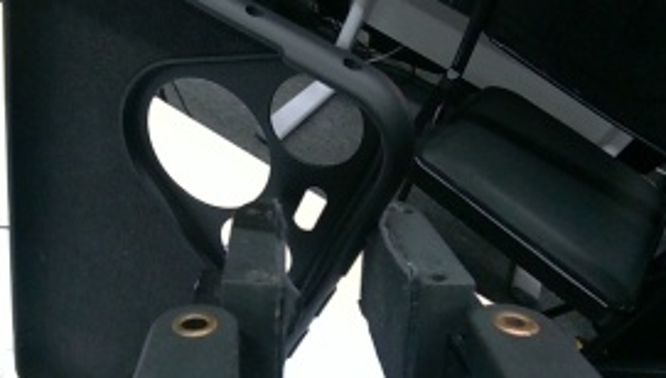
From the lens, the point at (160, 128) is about 0.342 m away.
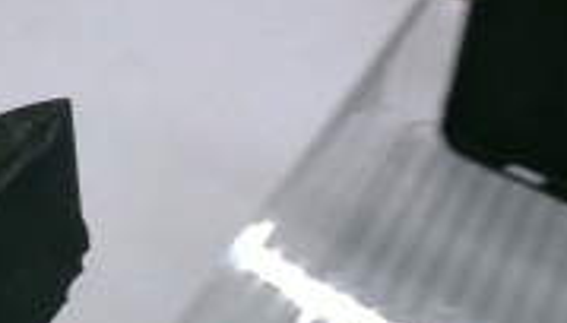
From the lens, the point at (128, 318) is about 0.248 m away.
